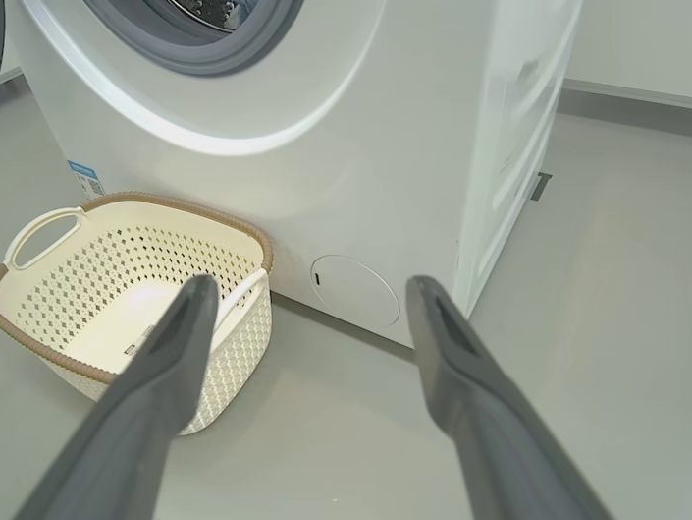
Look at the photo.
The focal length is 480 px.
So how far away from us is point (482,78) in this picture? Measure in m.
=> Roughly 0.340 m.
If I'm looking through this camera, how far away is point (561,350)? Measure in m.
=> Depth: 0.595 m.
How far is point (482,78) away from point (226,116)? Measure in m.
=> Best guess: 0.266 m.
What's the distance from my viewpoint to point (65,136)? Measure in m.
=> Looks like 0.642 m.
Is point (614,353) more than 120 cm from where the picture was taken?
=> nope
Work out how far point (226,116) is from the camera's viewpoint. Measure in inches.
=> I'd estimate 19.5 in.
